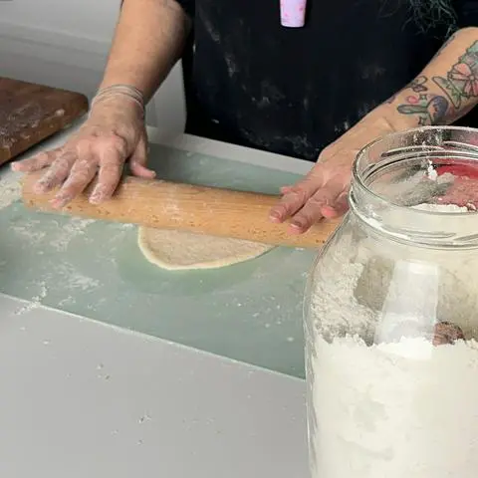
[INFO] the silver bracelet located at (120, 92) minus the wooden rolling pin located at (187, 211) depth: 0.3 m
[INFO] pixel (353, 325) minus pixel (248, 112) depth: -0.8 m
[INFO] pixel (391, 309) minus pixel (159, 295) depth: -0.4 m
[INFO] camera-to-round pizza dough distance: 1.5 m
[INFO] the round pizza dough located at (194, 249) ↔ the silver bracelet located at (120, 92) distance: 0.3 m
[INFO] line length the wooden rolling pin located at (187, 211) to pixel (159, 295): 0.1 m
